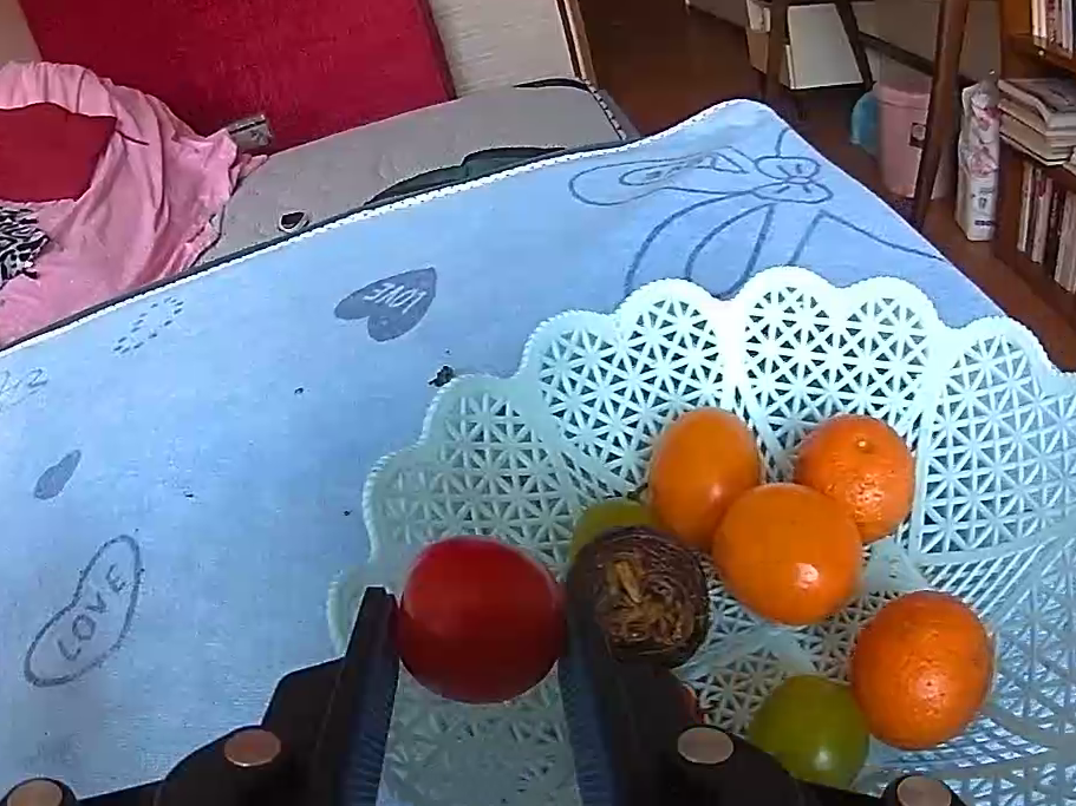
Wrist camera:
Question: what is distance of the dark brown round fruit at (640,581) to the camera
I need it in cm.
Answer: 17.2 centimeters

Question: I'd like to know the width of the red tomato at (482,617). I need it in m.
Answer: 0.027 meters

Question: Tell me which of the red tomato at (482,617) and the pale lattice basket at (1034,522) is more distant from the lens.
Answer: the pale lattice basket

